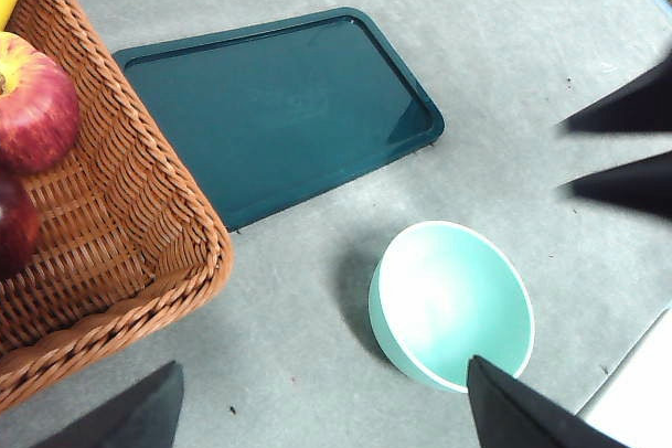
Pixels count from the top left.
Would rotating the camera to the right push the bowl at (451, 301) further from the centre of view? Answer in JSON.
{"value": "no"}
Sweeping sideways from the photo's centre, which direction gets you to the apple before you hit the edge, right or left? Answer in JSON.
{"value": "left"}
